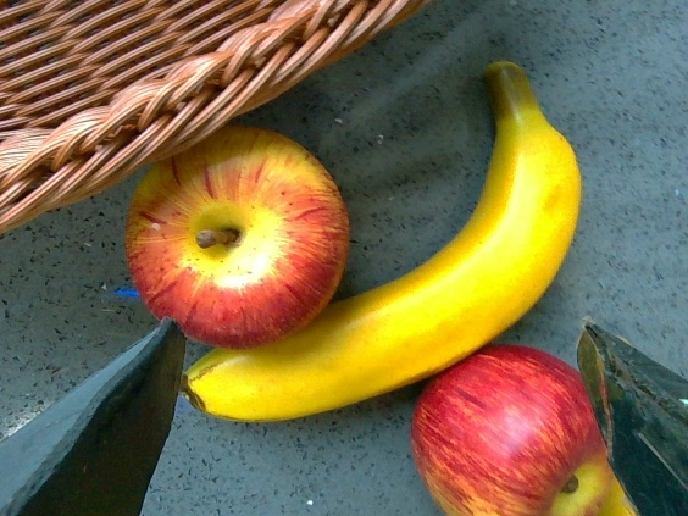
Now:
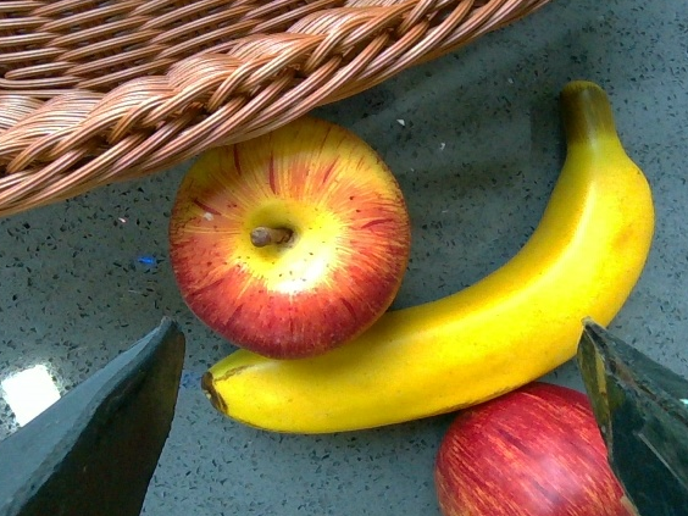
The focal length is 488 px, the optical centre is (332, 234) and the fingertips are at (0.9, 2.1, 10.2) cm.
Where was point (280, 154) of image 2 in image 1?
[213, 162]
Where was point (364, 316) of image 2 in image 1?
[309, 299]
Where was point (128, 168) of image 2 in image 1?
[72, 191]
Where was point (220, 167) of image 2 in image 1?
[161, 181]
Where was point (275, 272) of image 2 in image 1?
[224, 270]
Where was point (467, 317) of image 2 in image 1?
[418, 292]
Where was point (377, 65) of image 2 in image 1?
[286, 71]
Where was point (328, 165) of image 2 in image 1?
[258, 166]
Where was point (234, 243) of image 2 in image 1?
[183, 247]
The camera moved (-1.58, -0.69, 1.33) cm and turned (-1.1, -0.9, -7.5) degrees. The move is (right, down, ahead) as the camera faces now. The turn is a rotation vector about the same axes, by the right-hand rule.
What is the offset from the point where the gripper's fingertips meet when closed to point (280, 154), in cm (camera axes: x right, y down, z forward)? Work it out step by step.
Match in image 1: (213, 162)
Lens distortion: small
Corrected for the turn = (213, 162) rotated by (1.1, 0.9, 7.5) degrees = (232, 138)
Disparity in x = 232 - 280 = -48 px
Pixels from centre = 232 - 332 = -100 px
Depth = (focal length * move right - pixels from centre * move ahead) / disparity = (488 * (-1.58) - (-100) * 1.33) / (-48) = (-771.04 - (-133)) / (-48) = -638.04 / (-48) = 13.3 cm
Right of the camera = (x - centre x) * depth / focal length = (280 - 332) * 13.3 / 488 = -1.4 cm
Down from the camera = (y - centre y) * depth / focal length = (154 - 234) * 13.3 / 488 = -2.2 cm
Offset = (right, down, depth) - fingertips = (-1.4, -2.2, 13.3) - (0.9, 2.1, 10.2) = (-2.3, -4.3, 3.1) cm
Between the fingers? no
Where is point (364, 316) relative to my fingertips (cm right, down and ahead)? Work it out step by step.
Match in image 1: (309, 299)
Lens distortion: small
Corrected for the turn = (309, 299) rotated by (1.1, 0.9, 7.5) degrees = (309, 286)
Disparity in x = 309 - 364 = -55 px
Pixels from centre = 309 - 332 = -23 px
Depth = (focal length * move right - pixels from centre * move ahead) / disparity = (488 * (-1.58) - (-23) * 1.33) / (-55) = (-771.04 - (-30.59)) / (-55) = -740.45 / (-55) = 13.5 cm
Right of the camera = (x - centre x) * depth / focal length = (364 - 332) * 13.5 / 488 = 0.9 cm
Down from the camera = (y - centre y) * depth / focal length = (316 - 234) * 13.5 / 488 = 2.3 cm
Offset = (right, down, depth) - fingertips = (0.9, 2.3, 13.5) - (0.9, 2.1, 10.2) = (0.0, 0.2, 3.3) cm
Between the fingers? no
